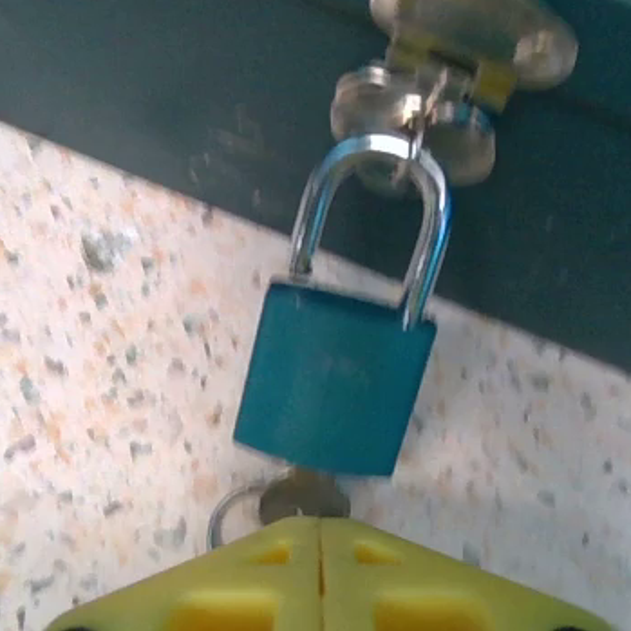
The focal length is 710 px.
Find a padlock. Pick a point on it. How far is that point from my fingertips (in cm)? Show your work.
Where the fingertips would meet: at (320, 553), depth ≈ 9.3 cm
Padlock: at (337, 357), depth ≈ 10.0 cm
Ahead = object depth − fingertip depth = 10.0 − 9.3 = 0.7 cm
Right of the fingertips ≈ 0.2 cm
Down from the fingertips ≈ -2.5 cm
Distance = √(ahead² + right² + down²) = √(0.7² + 0.2² + (-2.5)²) = 2.6 cm
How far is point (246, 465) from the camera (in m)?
0.115
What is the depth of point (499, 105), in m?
0.085
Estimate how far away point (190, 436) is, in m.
0.116
